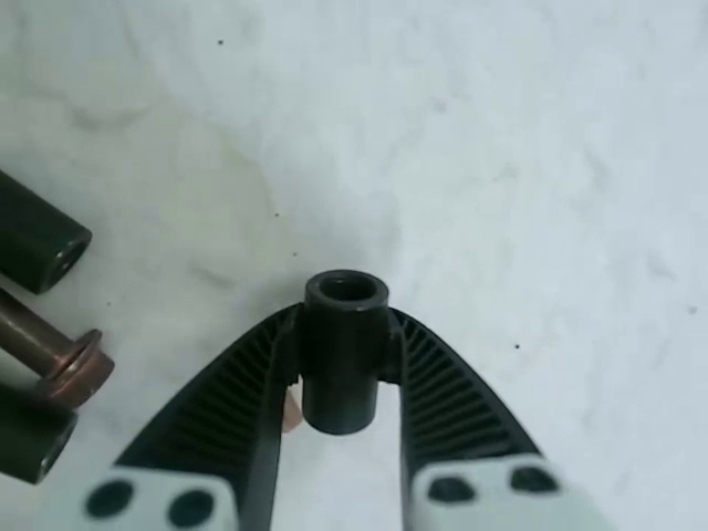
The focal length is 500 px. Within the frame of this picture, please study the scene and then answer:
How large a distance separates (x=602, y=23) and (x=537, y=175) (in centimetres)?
4.0

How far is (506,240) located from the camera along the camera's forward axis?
0.445 ft

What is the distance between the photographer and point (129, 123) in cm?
12.3

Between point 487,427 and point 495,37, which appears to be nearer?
point 487,427

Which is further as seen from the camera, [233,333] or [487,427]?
[233,333]

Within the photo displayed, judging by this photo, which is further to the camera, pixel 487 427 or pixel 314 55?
pixel 314 55

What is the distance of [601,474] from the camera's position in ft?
0.49

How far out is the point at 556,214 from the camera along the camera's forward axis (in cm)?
13.5

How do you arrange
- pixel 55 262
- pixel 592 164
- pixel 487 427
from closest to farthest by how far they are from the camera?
pixel 487 427
pixel 55 262
pixel 592 164

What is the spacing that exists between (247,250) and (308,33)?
0.184ft

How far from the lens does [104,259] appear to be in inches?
5.03

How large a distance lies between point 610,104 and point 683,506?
0.409 ft

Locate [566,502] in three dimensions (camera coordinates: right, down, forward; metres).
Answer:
(0.029, 0.034, 0.072)

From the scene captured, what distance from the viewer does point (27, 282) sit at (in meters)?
0.11

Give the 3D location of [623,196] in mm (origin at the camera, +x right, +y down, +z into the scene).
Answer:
(70, -19, 136)

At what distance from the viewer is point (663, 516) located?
6.10 inches

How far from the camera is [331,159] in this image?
12.8cm

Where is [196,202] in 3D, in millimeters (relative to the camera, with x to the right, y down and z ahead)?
(-43, -16, 127)

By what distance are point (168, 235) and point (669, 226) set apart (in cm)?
13.5

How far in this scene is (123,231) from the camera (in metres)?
0.13

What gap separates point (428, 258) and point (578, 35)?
6.8 cm

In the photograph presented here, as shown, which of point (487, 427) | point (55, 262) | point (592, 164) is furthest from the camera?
point (592, 164)

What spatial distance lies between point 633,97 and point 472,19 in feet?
0.15
